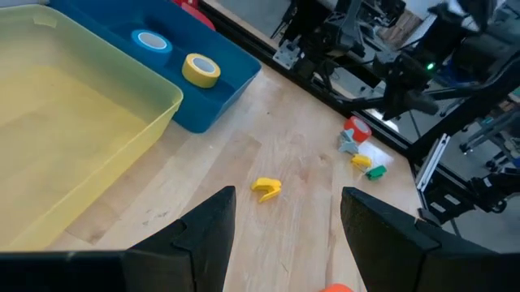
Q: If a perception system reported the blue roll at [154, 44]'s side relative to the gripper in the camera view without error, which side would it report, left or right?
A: left
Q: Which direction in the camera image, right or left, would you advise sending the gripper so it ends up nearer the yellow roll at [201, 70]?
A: left
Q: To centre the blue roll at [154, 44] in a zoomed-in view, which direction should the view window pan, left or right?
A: left
